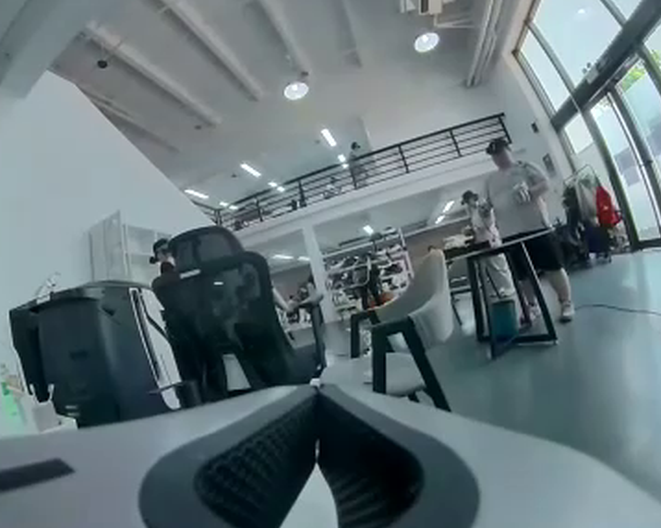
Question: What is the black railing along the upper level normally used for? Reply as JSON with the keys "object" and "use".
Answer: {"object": "black railing", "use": "stopping people from falling off the upper level"}

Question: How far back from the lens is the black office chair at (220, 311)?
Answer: It's about 3.3 feet away.

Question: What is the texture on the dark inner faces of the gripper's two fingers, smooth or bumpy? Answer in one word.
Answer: Bumpy

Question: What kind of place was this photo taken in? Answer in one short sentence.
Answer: It is a large, bright indoor workspace with a high ceiling.

